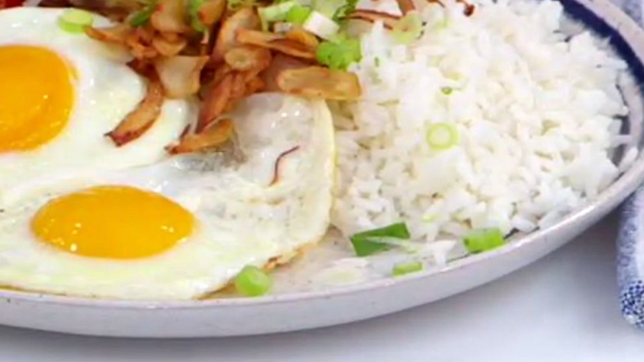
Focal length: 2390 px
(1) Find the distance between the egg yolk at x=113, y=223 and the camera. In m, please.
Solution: 0.612 m
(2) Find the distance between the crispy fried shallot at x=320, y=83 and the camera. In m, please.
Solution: 0.649 m
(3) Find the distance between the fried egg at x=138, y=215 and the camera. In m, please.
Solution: 0.615 m
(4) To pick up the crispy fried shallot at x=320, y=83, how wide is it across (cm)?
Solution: 0.8 cm
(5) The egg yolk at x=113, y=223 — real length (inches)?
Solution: 1.7 in
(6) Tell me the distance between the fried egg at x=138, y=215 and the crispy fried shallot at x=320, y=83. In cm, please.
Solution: 6.8 cm
